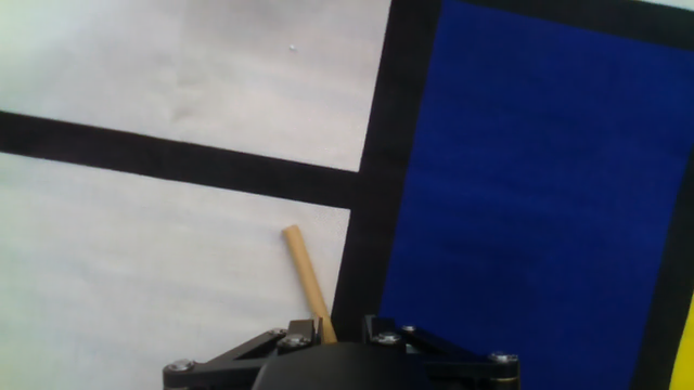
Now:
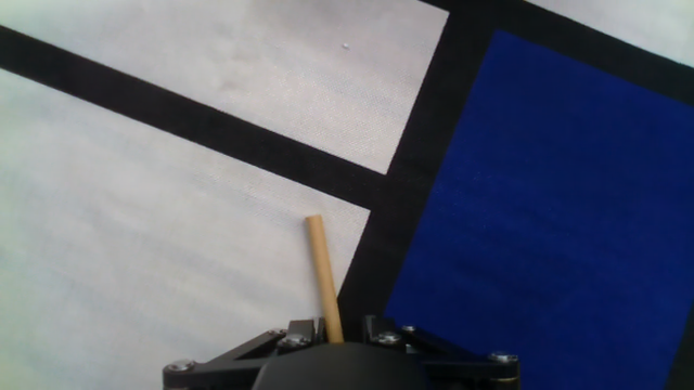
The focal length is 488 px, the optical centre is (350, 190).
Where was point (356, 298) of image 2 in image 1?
[349, 296]
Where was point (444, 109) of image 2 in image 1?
[404, 95]
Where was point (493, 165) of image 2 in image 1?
[462, 141]
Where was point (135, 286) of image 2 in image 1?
[139, 326]
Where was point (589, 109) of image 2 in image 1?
[550, 66]
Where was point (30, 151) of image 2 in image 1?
[2, 219]
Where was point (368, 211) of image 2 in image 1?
[348, 211]
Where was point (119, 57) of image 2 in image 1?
[63, 107]
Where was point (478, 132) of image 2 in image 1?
[442, 112]
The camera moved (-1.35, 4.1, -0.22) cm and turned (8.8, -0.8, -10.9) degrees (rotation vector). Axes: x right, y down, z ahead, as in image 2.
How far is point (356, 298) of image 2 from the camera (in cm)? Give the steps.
In image 1: (349, 296)
Lens distortion: small
Without the rotation = (349, 296) rotated by (-8.8, 0.8, 10.9) degrees = (328, 376)
Disparity in y = 376 - 298 = 78 px
Pixels from centre = 376 - 190 = 186 px
Depth = (focal length * move down - pixels from centre * move ahead) / disparity = (488 * 4.1 - 186 * (-0.22)) / 78 = (2000.8 - (-40.92)) / 78 = 2041.72 / 78 = 26.2 cm
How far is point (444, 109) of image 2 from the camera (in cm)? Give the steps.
In image 1: (404, 95)
Lens distortion: small
Without the rotation = (404, 95) rotated by (-8.8, 0.8, 10.9) degrees = (420, 183)
Disparity in y = 183 - 109 = 74 px
Pixels from centre = 183 - 190 = -7 px
Depth = (focal length * move down - pixels from centre * move ahead) / disparity = (488 * 4.1 - (-7) * (-0.22)) / 74 = (2000.8 - 1.54) / 74 = 1999.26 / 74 = 27.0 cm
